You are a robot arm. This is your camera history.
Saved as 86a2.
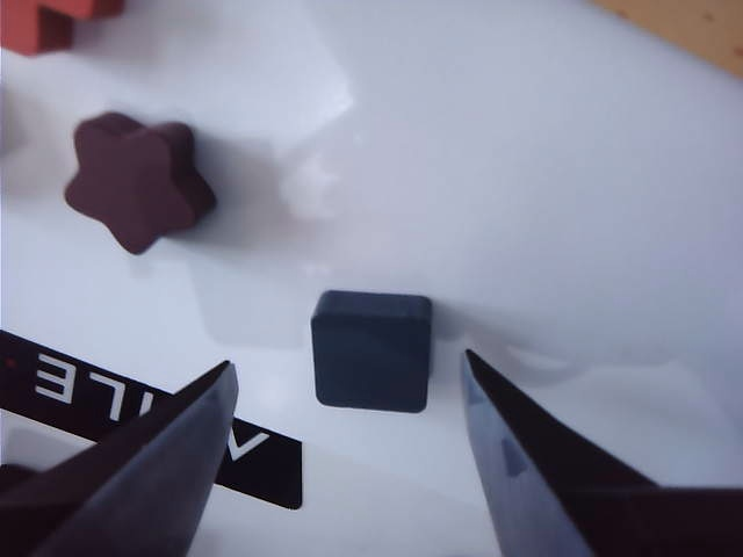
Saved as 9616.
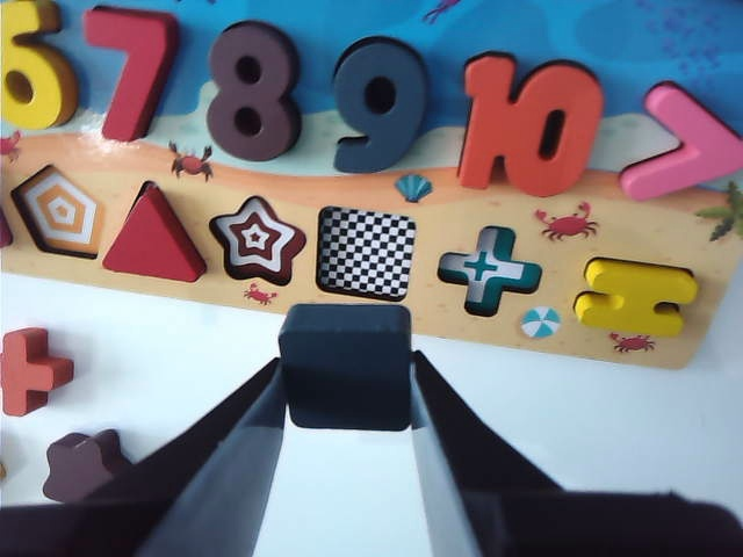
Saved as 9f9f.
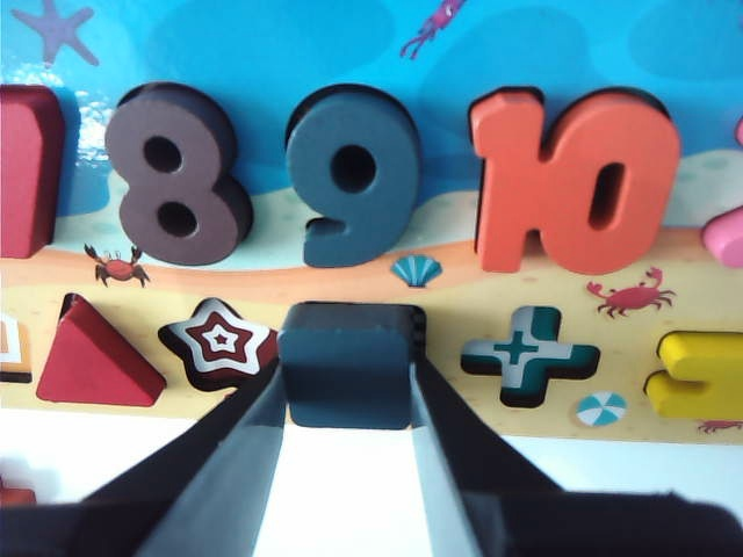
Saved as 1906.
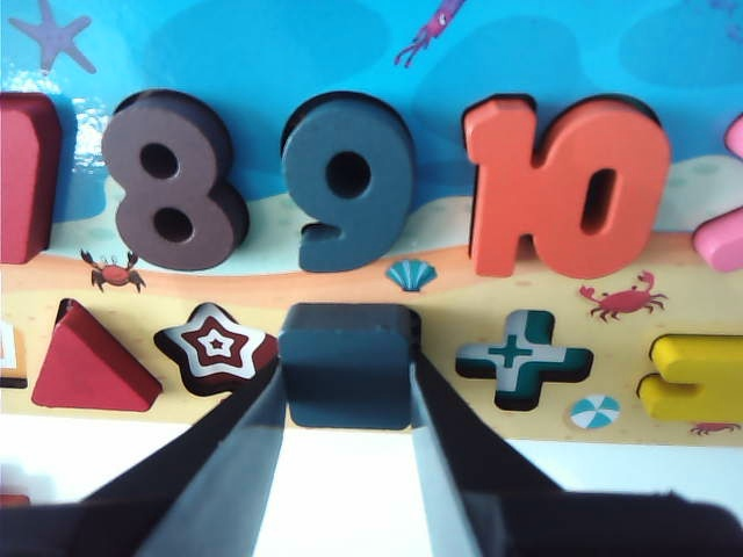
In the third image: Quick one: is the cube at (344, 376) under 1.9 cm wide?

No.

